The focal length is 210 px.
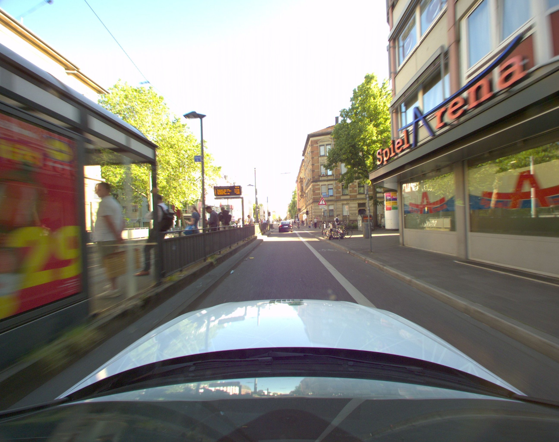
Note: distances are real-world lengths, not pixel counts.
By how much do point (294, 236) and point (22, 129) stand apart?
18.9 m

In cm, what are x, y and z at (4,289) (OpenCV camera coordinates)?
(-228, 56, 171)

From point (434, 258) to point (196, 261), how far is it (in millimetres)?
7109

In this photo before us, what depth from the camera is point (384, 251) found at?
8.60 meters

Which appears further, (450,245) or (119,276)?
(450,245)

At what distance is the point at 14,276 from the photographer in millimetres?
1773

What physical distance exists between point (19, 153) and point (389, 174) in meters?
9.72

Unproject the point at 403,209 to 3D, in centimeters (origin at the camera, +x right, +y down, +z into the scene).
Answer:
(552, -46, 957)

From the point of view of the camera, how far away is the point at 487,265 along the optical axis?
5.33 m

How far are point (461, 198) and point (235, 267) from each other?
737cm

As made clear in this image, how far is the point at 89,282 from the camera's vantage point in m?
2.45

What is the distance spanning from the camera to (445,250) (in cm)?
711

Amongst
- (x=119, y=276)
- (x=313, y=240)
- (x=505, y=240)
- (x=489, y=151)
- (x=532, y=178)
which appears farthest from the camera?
(x=313, y=240)

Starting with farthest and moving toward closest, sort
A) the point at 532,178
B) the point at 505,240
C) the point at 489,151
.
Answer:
the point at 489,151, the point at 505,240, the point at 532,178

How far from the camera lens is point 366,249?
370 inches

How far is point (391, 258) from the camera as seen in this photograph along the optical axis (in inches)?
281

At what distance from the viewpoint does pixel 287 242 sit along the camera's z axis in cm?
1472

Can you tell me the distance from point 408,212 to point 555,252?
5.07 m

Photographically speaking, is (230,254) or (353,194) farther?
(353,194)

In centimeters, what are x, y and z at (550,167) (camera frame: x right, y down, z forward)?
(542, -105, 425)

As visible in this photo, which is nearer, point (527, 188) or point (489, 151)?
point (527, 188)

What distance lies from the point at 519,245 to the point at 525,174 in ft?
5.33

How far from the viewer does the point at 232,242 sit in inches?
367
